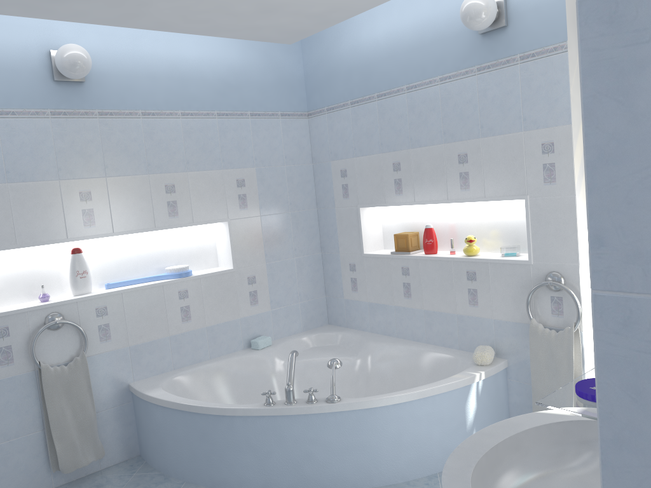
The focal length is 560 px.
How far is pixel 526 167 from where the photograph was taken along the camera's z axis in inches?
113

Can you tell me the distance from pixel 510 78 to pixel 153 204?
84.3 inches

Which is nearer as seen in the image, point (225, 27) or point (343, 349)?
point (225, 27)

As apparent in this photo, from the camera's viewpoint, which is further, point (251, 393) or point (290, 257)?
point (290, 257)

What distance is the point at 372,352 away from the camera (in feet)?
12.0

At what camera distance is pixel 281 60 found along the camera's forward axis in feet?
13.1

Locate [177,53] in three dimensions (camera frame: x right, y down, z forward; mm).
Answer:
(-918, -1186, 3501)

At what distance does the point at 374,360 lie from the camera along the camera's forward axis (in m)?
3.61

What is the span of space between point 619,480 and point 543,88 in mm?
2413

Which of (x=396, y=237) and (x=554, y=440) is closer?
(x=554, y=440)

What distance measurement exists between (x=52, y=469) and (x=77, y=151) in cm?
174

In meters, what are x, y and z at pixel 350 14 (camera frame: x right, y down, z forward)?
(0.14, -1.24, 3.06)

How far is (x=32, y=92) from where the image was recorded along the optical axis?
2989 millimetres

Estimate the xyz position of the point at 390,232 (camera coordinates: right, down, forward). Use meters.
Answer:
(0.45, -0.08, 3.93)

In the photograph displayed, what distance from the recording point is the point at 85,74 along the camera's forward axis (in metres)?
3.01

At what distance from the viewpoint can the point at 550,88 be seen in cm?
271

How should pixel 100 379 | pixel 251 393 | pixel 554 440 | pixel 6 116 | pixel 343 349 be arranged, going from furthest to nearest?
pixel 343 349 > pixel 251 393 > pixel 100 379 > pixel 6 116 > pixel 554 440

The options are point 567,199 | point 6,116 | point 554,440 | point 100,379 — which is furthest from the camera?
point 100,379

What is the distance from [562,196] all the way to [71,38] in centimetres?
273

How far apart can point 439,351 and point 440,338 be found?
96 mm

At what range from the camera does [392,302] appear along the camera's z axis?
374 centimetres

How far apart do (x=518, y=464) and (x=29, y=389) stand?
2.62 meters

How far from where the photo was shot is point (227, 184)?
147 inches
